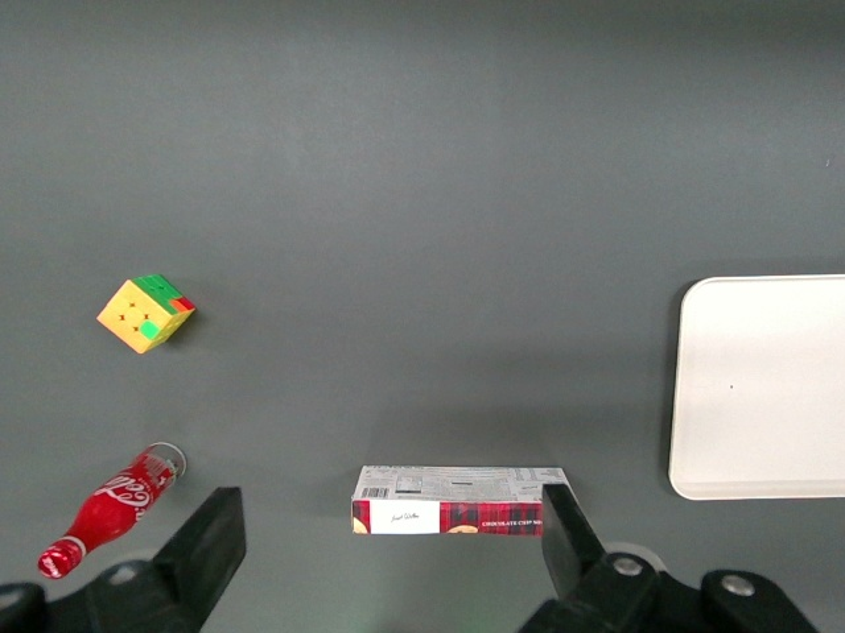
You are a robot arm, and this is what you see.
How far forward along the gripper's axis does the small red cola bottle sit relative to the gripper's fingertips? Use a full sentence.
Counting only the direction the gripper points, the small red cola bottle is ahead of the jaw tips by 29.5 cm.
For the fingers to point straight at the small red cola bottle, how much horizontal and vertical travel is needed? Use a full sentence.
Aligning the claw with the small red cola bottle in the gripper's frame takes 28.8 cm left and 17.2 cm down.
